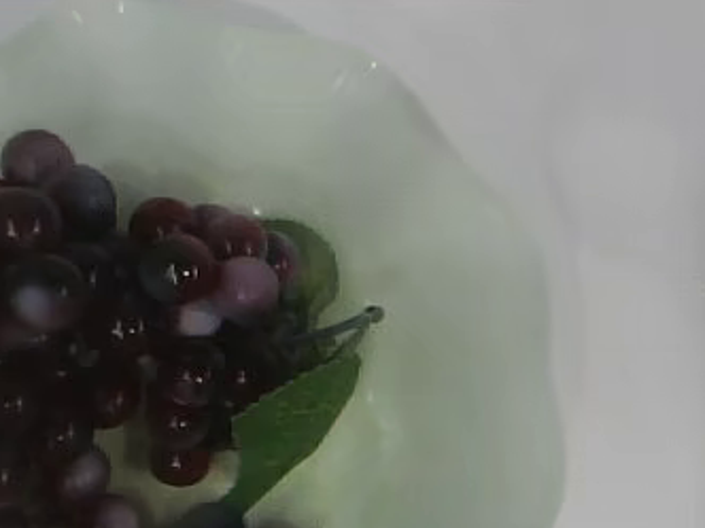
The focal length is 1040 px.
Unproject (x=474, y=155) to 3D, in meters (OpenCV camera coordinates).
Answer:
(0.044, -0.039, 0.375)

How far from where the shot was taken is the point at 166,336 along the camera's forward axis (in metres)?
0.287

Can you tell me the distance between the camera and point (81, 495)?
28.3cm

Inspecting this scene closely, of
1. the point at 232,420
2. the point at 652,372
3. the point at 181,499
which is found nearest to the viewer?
the point at 232,420

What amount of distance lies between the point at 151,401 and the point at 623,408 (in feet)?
0.571

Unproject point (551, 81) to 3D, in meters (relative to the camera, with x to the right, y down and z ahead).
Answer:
(0.074, -0.068, 0.387)

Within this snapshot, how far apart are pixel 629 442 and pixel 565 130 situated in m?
0.118

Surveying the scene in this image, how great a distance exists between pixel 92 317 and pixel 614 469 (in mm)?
198

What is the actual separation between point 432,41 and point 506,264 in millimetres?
100

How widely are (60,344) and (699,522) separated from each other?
23.9cm

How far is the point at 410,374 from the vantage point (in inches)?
13.46

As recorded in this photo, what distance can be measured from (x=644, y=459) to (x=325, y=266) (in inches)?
5.52

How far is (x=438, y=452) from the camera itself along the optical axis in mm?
337

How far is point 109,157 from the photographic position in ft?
1.070

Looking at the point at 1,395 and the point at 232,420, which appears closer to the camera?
the point at 1,395

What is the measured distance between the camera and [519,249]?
0.325 m

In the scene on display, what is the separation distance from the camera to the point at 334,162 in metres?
0.333

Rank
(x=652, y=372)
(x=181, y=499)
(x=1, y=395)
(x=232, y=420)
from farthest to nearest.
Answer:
(x=652, y=372), (x=181, y=499), (x=232, y=420), (x=1, y=395)

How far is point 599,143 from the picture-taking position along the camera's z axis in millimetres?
388

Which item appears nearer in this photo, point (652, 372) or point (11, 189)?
point (11, 189)

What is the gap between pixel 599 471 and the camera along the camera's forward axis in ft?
1.208

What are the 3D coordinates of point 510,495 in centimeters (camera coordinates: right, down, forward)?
(5.0, 7.4, 32.7)

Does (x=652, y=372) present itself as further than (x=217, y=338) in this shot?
Yes
